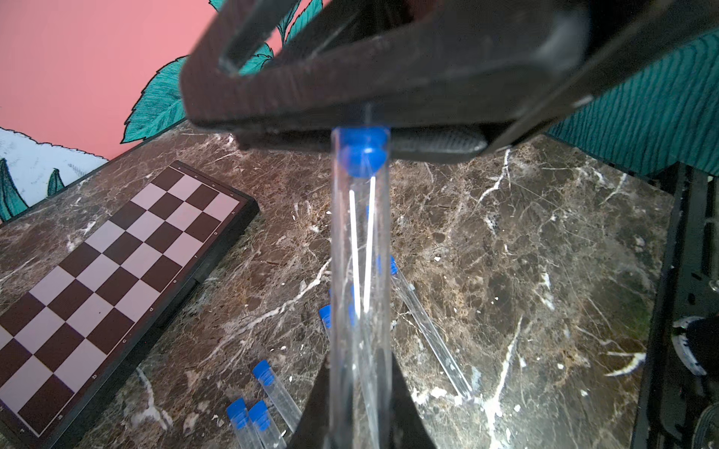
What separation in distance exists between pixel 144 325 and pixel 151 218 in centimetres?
12.7

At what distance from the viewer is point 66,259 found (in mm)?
284

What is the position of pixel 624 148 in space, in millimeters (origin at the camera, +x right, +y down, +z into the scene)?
(469, -126, 454)

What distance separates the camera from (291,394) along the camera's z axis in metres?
0.255

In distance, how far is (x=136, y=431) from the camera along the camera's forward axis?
23.7 cm

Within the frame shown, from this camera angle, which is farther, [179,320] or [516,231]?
[516,231]

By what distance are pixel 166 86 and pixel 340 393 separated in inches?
22.14

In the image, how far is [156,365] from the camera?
263 millimetres

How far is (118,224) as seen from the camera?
1.012ft

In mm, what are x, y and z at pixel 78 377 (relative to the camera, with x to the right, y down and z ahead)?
(-260, 133, 231)

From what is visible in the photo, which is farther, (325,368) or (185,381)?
(185,381)

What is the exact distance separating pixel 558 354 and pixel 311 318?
0.273 metres

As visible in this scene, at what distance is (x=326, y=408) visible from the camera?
62 millimetres

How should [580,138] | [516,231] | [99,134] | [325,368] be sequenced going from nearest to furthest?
[325,368] < [516,231] < [99,134] < [580,138]

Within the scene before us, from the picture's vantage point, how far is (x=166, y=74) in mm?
419

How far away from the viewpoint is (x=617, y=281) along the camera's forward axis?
1.066 feet

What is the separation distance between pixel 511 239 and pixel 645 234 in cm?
18.9

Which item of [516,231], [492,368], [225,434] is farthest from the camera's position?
[516,231]

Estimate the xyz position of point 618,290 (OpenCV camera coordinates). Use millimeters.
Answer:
(317, 75, 320)

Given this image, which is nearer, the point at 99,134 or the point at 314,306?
the point at 314,306

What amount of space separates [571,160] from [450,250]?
280 mm

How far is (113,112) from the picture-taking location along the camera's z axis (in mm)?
394

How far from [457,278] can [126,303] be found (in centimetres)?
37.2
